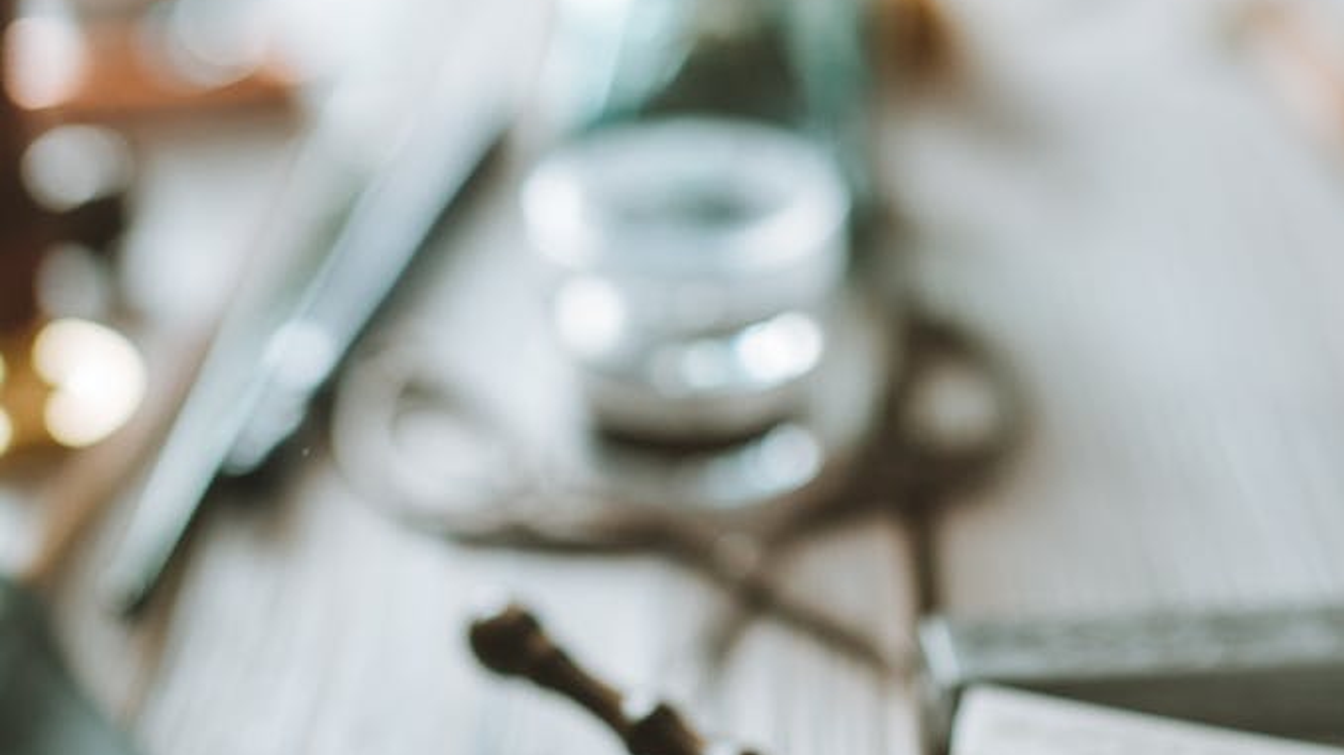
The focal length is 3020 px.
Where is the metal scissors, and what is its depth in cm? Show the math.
Position in the image: (607, 514)
Edge pixels: (345, 474), (1015, 440)
Size in pixels = sqrt((1015 - 345)^2 + (474 - 440)^2) = 671 px
Physical size: about 9.0 cm
Depth = focal length * physical size / size in pixels = 3020 * 9.0 / 671 = 40.5 cm
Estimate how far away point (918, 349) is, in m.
0.44
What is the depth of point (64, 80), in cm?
52.8
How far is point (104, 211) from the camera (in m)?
0.44
